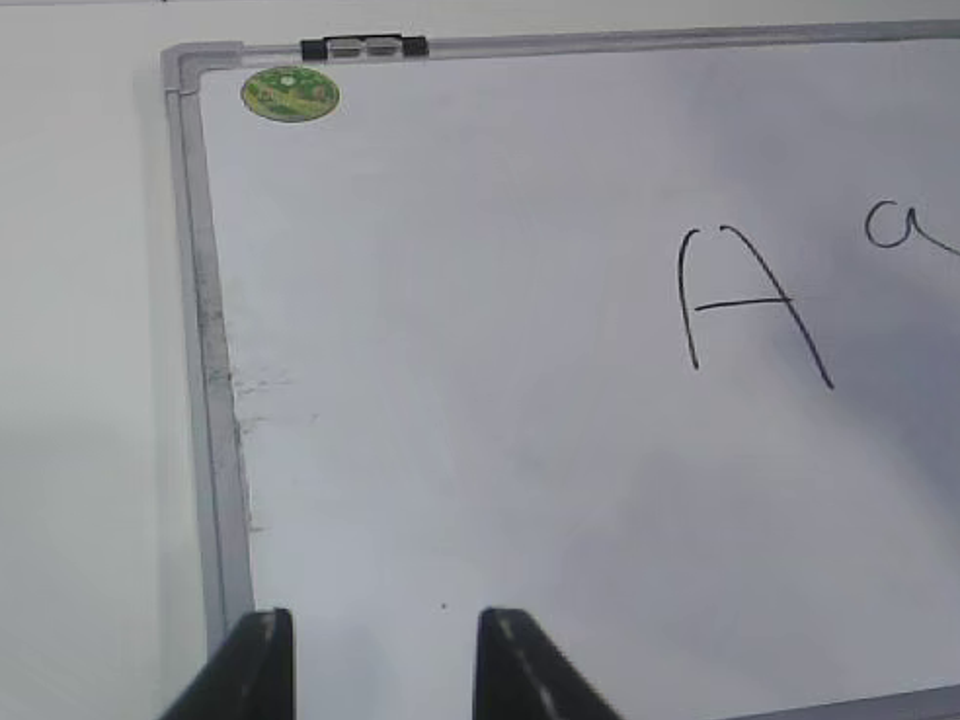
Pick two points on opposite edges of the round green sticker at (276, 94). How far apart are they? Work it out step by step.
Real span ≈ 5.4 cm
Edge pixels: (242, 94), (338, 94)
Apparent span = 338 - 242 = 96 px
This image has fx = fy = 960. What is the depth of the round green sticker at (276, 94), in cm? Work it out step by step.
Depth = focal length * real span / apparent span = 960 * 5.4 / 96 = 54.0 cm
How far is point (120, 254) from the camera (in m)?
0.46
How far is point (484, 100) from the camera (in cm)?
54.9
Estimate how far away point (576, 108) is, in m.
0.55
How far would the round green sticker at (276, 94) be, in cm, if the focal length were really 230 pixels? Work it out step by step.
Depth = focal length * real span / apparent span = 230 * 5.4 / 96 = 12.9 cm
